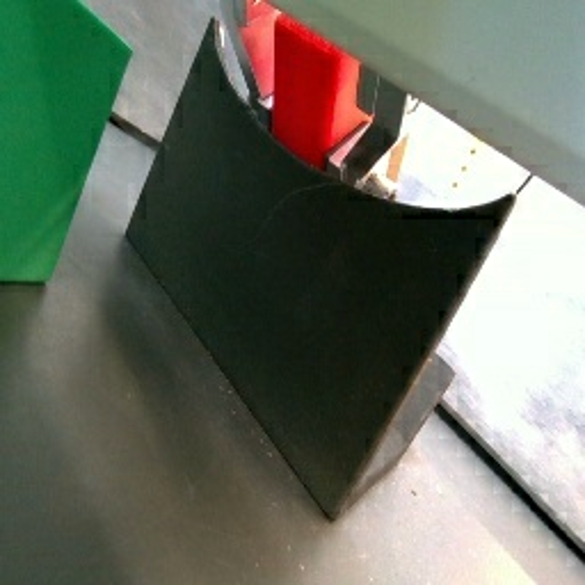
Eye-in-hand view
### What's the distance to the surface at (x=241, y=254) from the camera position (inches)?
Approximately 5 in.

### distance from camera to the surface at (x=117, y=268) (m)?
Roughly 0.13 m from the viewpoint.

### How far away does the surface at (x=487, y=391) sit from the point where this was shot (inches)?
12 in from the camera.

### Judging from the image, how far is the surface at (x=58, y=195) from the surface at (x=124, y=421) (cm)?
~4 cm

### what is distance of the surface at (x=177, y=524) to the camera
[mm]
I'd estimate 64 mm.

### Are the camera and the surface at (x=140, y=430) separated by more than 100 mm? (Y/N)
N

